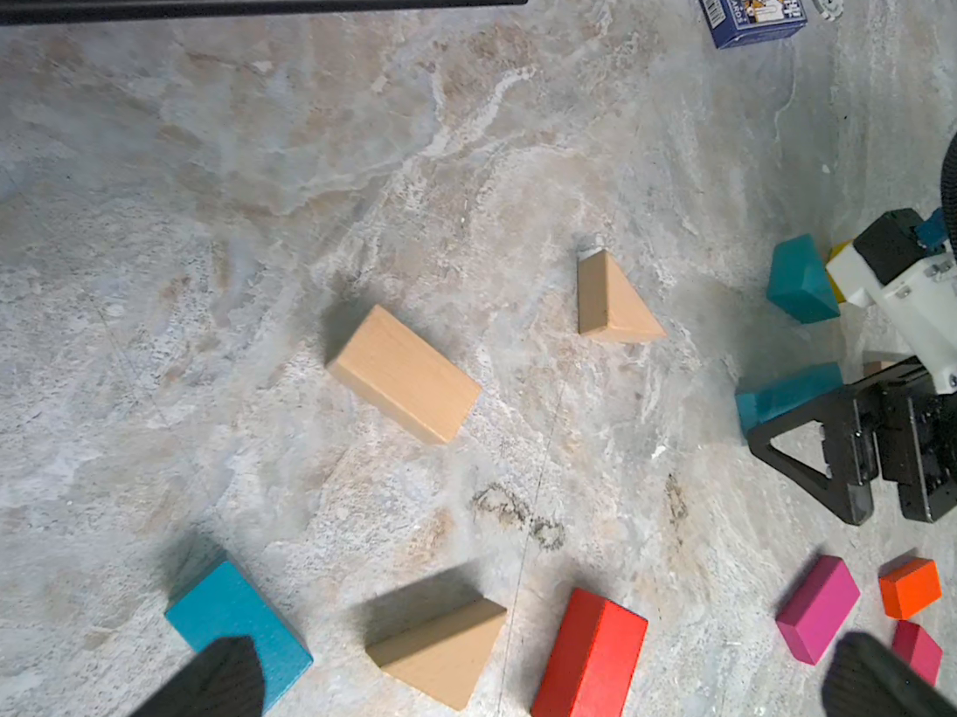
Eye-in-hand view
Operator: A horizontal scan of the image sees the pink cube located at (820, 606) before the red block located at (580, 693). At which edge, right or left, does the scan finish?
Robot: Left
Operator: Between the pink cube located at (820, 606) and the red block located at (580, 693), which would max() with key set to pixel x return, the red block located at (580, 693) or the pink cube located at (820, 606)?
Robot: The pink cube
